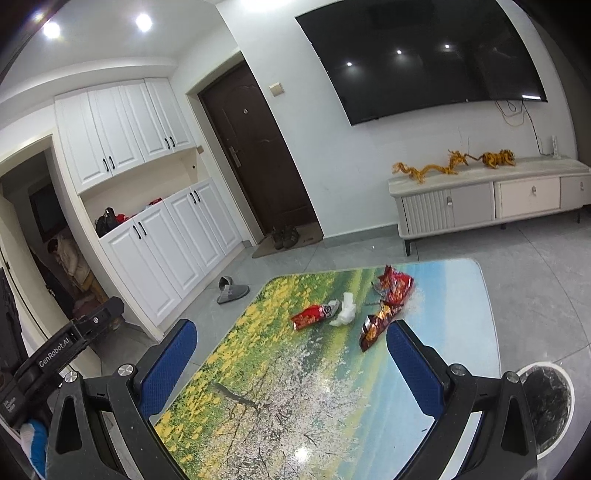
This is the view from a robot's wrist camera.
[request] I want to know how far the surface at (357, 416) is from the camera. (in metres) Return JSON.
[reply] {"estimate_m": 0.250}
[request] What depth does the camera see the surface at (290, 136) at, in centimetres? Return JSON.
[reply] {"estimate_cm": 142.9}
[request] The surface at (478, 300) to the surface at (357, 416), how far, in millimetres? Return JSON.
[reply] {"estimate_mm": 290}
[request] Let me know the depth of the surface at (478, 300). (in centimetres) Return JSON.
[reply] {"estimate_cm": 30.3}
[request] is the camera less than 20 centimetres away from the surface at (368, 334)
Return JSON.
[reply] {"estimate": false}
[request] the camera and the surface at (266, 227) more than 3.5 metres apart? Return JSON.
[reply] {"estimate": false}
